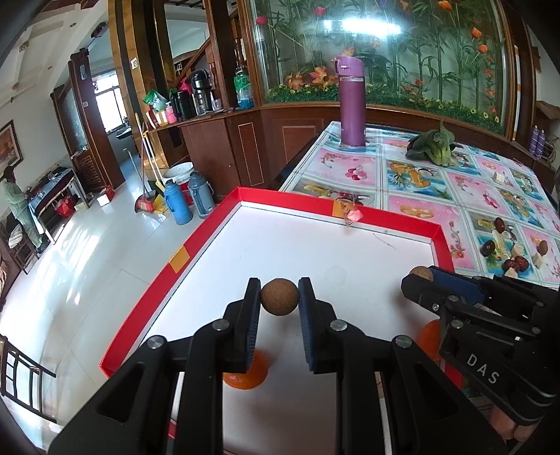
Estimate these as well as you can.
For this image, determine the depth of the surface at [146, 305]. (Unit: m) 0.158m from the camera.
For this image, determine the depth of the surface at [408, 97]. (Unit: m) 0.939m from the camera.
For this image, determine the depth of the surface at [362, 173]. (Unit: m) 0.360m from the camera.
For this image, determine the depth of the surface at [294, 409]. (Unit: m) 0.109m from the camera.
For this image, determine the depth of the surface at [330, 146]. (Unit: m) 0.457m from the camera.
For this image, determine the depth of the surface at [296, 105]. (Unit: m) 1.161m from the camera.
